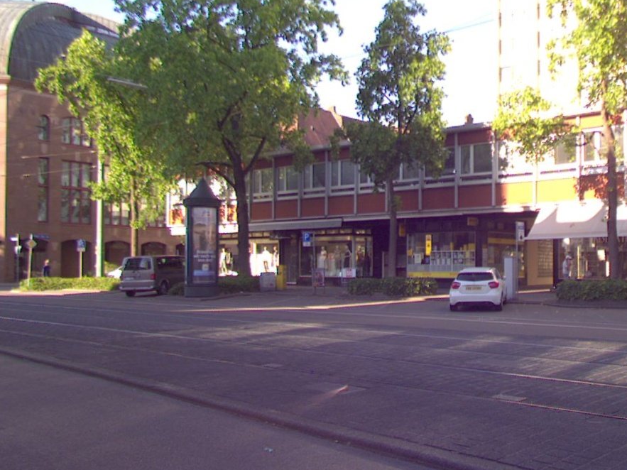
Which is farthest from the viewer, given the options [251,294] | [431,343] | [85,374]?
[251,294]

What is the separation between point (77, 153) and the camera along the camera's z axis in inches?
2654

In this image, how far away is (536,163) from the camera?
28116 millimetres

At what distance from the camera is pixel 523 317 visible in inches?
843

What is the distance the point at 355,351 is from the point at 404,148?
78.7ft

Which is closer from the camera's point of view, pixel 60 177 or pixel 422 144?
pixel 422 144

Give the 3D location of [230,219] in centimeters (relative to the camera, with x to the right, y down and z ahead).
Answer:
(-509, -94, 4722)

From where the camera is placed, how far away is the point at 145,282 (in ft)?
117

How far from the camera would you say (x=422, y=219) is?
36.2 m

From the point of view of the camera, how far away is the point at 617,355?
989 cm

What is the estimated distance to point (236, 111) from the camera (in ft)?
120

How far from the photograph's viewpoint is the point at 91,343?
1343cm

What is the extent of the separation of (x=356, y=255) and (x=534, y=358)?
33640mm

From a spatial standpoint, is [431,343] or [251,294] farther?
[251,294]

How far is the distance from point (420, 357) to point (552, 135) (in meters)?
17.8

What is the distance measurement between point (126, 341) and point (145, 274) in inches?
903

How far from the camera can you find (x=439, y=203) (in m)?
35.3

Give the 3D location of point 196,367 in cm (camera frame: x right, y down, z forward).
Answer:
(-147, 168, 965)

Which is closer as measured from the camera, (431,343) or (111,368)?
(111,368)

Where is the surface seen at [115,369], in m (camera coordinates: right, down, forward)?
(-2.44, 1.66, 9.55)

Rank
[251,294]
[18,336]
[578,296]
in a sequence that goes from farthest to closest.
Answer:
1. [251,294]
2. [578,296]
3. [18,336]

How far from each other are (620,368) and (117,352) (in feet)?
24.9

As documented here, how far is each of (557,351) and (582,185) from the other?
21.2 metres
